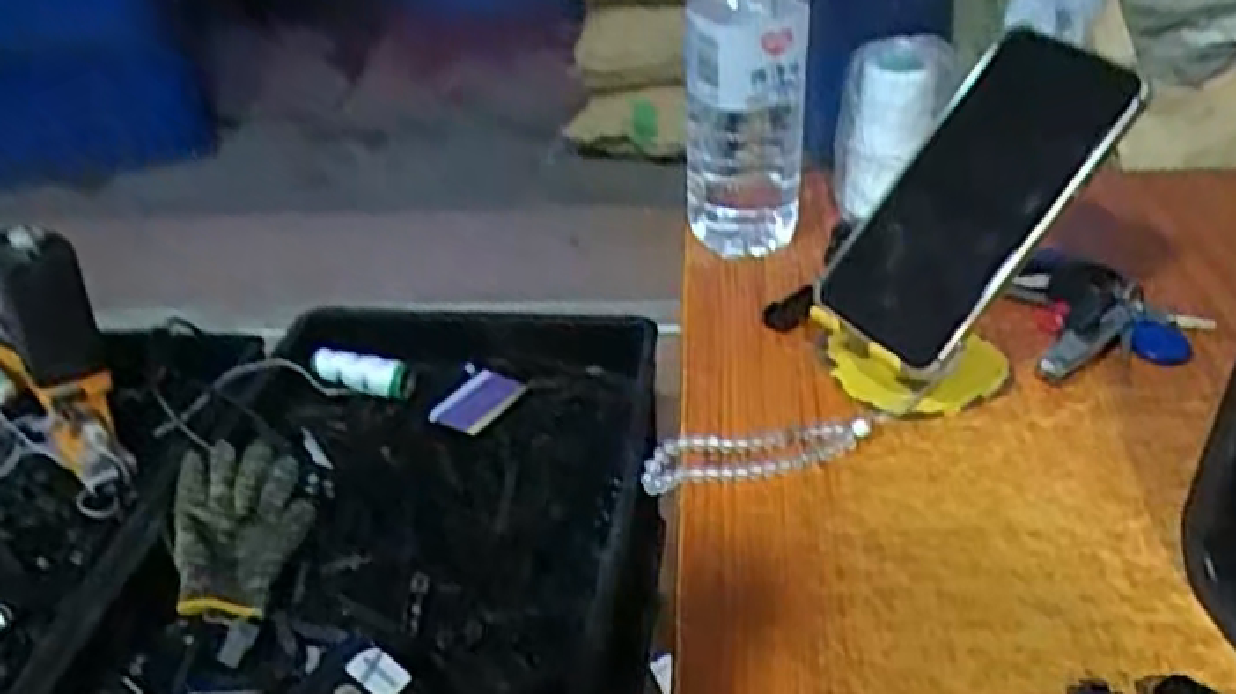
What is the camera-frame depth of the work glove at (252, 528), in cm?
91.2
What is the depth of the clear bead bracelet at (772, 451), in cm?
49.0
